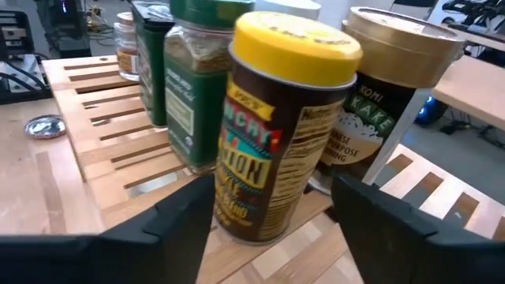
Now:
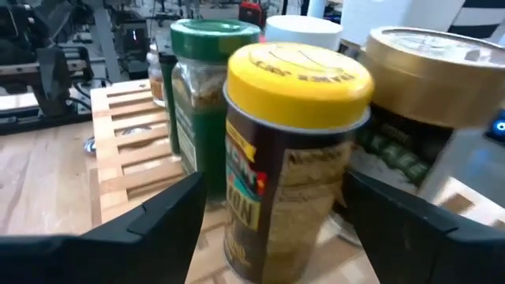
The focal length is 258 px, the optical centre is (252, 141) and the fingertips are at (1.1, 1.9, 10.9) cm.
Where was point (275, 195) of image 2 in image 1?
[285, 152]
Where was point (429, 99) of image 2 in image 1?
[399, 64]
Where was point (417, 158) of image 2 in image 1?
[386, 114]
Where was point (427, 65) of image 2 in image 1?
[399, 36]
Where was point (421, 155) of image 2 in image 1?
[389, 112]
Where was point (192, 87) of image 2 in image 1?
[194, 51]
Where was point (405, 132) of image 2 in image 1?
[378, 92]
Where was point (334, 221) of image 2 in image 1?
[313, 176]
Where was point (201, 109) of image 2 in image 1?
[203, 72]
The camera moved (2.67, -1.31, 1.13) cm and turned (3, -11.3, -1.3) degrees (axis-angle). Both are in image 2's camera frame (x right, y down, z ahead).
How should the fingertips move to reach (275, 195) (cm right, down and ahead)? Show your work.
In image 1: (285, 152)
Lens distortion: small
Corrected for the turn = (285, 152) rotated by (-3, 11.3, 1.3) degrees = (339, 168)
Parallax in x = 339 - 275 = 64 px
Pixels from centre = 339 - 252 = 87 px
Depth = (focal length * move right - pixels from centre * move ahead) / parallax = (258 * 2.67 - 87 * 1.13) / 64 = (688.86 - 98.31) / 64 = 590.55 / 64 = 9.2 cm
Right of the camera = (x - centre x) * depth / focal length = (275 - 252) * 9.2 / 258 = 0.8 cm
Down from the camera = (y - centre y) * depth / focal length = (195 - 141) * 9.2 / 258 = 1.9 cm
From the fingertips = (right, down, depth) - fingertips = (0.8, 1.9, 9.2) - (1.1, 1.9, 10.9) = (-0.3, 0.0, -1.7) cm
Between the fingers? yes
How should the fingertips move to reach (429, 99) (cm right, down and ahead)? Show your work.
In image 1: (399, 64)
Lens distortion: small
Corrected for the turn = (399, 64) rotated by (-3, 11.3, 1.3) degrees = (475, 73)
Parallax in x = 475 - 429 = 46 px
Pixels from centre = 475 - 252 = 223 px
Depth = (focal length * move right - pixels from centre * move ahead) / parallax = (258 * 2.67 - 223 * 1.13) / 46 = (688.86 - 251.99) / 46 = 436.87 / 46 = 9.5 cm
Right of the camera = (x - centre x) * depth / focal length = (429 - 252) * 9.5 / 258 = 6.5 cm
Down from the camera = (y - centre y) * depth / focal length = (99 - 141) * 9.5 / 258 = -1.5 cm
From the fingertips = (right, down, depth) - fingertips = (6.5, -1.5, 9.5) - (1.1, 1.9, 10.9) = (5.4, -3.4, -1.4) cm
Between the fingers? no
